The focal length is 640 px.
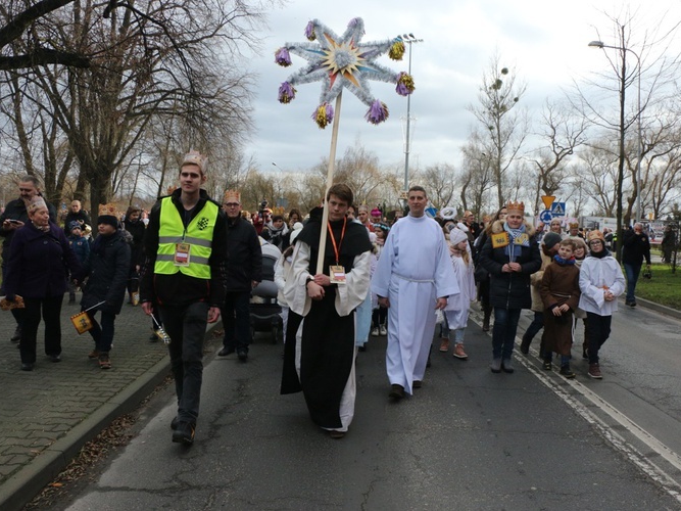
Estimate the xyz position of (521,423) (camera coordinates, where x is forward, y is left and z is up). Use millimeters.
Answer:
(5391, -1537, -1428)

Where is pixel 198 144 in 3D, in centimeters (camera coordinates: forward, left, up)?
(1717, 379, 296)

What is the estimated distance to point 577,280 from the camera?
7282 mm

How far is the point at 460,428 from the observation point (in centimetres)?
525

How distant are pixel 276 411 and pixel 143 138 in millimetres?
23397

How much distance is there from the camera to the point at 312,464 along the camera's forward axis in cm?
444

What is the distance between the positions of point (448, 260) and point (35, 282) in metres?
4.30

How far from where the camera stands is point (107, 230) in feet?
23.0

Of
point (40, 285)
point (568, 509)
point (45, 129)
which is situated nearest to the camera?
point (568, 509)

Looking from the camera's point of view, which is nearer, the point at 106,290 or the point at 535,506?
the point at 535,506

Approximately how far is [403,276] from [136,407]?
2.80 metres

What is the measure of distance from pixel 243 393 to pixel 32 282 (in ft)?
8.32

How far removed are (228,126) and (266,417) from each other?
14.8 m

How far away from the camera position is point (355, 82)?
18.1ft

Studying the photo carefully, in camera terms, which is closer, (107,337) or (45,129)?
(107,337)

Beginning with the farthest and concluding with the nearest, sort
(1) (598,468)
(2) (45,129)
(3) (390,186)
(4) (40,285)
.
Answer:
(3) (390,186)
(2) (45,129)
(4) (40,285)
(1) (598,468)

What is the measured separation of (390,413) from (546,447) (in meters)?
1.42

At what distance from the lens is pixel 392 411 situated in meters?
5.74

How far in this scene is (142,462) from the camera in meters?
4.53

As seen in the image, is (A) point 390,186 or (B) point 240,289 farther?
(A) point 390,186

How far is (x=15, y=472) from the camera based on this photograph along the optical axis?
13.1 ft

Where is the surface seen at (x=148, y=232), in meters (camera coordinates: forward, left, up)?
(4.83, 1.44, 0.17)

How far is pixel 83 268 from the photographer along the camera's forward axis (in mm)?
7148
